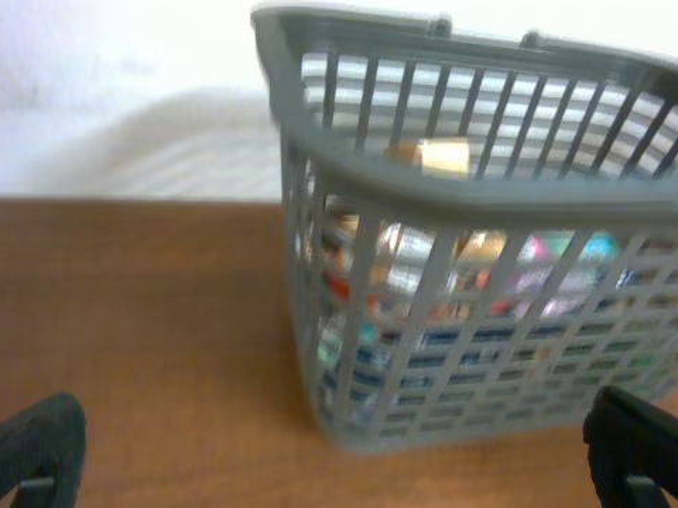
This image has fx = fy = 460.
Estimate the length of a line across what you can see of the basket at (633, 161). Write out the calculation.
Physical size ≈ 36.3 cm
Edges: (525, 37), (576, 423)
Size in pixels = sqrt((576 - 525)^2 + (423 - 37)^2) = 389 px
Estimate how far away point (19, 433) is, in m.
0.071
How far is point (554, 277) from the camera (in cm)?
23.2
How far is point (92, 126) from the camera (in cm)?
53.0
